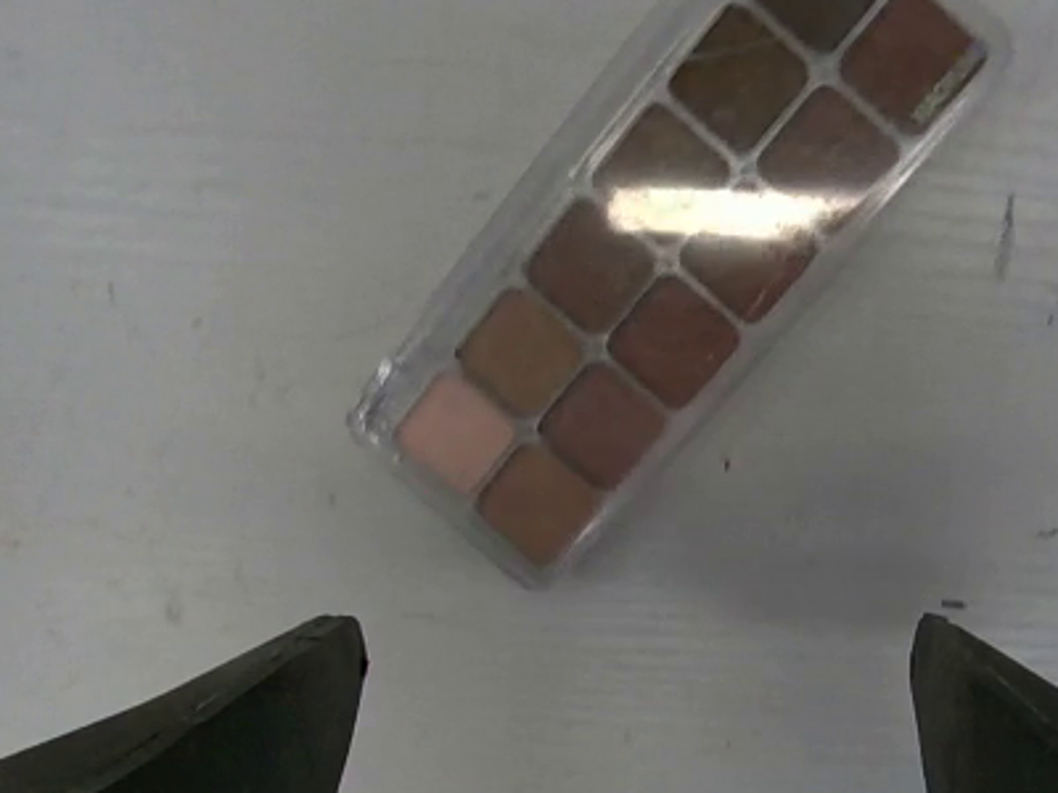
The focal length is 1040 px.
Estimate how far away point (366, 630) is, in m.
0.22
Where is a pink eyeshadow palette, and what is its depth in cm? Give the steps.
Pixel: (802, 67)
Edge pixels: (562, 131), (789, 321)
Span in pixels = √((789 − 562)² + (321 − 131)²) = 296 px
True span ≈ 5.4 cm
Distance from the camera = focal length × true span ÷ span in pixels = 1040 × 5.4 ÷ 296 = 19.0 cm
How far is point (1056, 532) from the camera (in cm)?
19.5
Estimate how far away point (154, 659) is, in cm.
22.9
